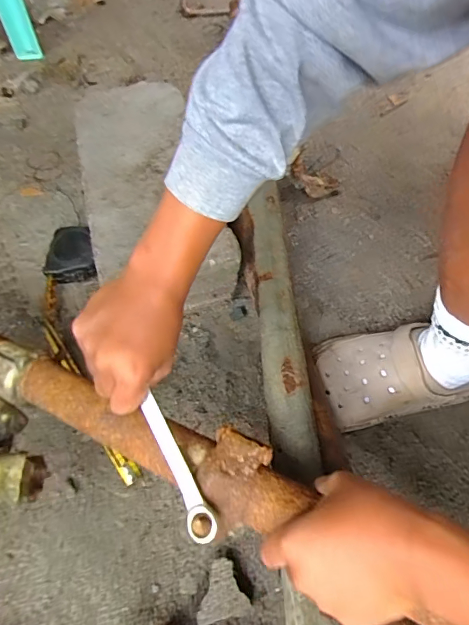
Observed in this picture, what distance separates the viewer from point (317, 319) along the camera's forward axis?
2.017ft

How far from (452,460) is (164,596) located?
0.369 meters

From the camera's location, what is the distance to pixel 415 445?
529 mm

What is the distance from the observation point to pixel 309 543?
289 millimetres

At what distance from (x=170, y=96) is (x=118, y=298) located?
47.4cm

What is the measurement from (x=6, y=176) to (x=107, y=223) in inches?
14.34

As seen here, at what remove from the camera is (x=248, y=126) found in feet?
0.893

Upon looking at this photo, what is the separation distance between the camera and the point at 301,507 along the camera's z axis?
0.327m

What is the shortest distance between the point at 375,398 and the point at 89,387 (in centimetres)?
32.5

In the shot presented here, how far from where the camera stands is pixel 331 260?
658mm

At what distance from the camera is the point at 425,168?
0.755 meters

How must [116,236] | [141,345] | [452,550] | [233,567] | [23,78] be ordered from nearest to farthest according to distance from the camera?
[452,550]
[141,345]
[233,567]
[116,236]
[23,78]

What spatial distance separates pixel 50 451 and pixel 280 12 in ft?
1.733

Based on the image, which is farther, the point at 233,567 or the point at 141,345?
the point at 233,567

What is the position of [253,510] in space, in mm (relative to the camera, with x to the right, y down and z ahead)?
(15, 157, 337)

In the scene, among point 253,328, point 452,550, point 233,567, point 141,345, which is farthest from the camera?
point 253,328

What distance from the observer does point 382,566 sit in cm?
26.9

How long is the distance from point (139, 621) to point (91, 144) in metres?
0.620

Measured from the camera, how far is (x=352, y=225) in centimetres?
69.2

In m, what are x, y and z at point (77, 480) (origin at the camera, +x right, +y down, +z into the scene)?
(-0.195, 0.208, 0.516)

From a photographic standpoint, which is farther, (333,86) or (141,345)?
(141,345)

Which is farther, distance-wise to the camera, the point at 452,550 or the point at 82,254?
the point at 82,254

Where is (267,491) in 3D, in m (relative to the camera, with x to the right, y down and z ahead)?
(0.026, 0.142, 0.336)
